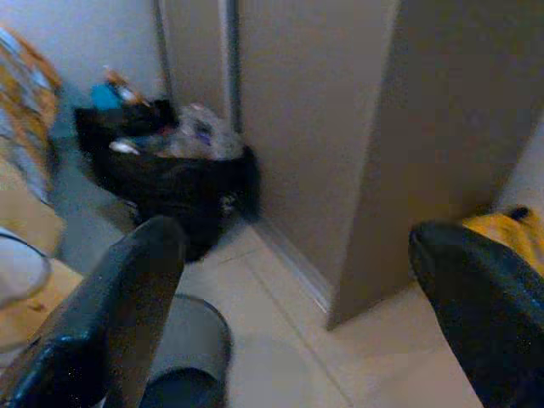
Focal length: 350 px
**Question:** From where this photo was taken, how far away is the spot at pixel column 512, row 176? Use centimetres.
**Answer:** about 89 centimetres

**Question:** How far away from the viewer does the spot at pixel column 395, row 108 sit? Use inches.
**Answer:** about 22 inches

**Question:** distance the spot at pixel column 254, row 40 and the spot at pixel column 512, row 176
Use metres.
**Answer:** about 0.74 metres

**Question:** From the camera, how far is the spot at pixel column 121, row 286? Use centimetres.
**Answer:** about 7 centimetres

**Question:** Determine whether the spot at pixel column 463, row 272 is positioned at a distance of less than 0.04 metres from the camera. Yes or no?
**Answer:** no

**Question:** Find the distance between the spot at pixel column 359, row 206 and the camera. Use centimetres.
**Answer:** about 70 centimetres

